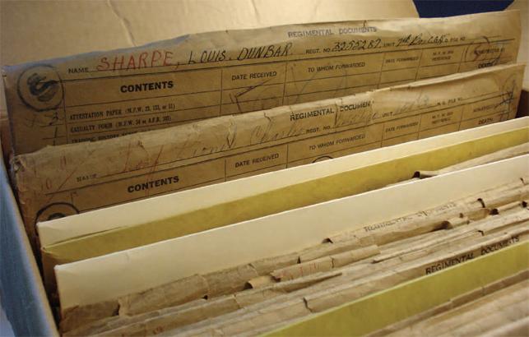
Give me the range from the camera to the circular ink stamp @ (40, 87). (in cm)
40.9 cm
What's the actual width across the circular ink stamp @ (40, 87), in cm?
2.5 cm
